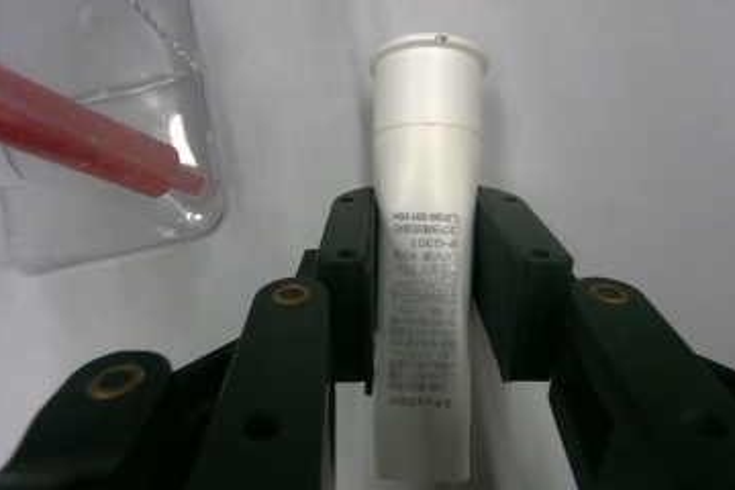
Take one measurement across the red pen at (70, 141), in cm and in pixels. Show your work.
True size: about 1.2 cm
Edge pixels: (61, 163), (87, 108)
Size in the image = sqrt((87 - 61)^2 + (163 - 108)^2) = 61 px
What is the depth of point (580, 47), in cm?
11.3
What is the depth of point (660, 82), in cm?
11.1
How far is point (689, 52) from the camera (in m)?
0.11
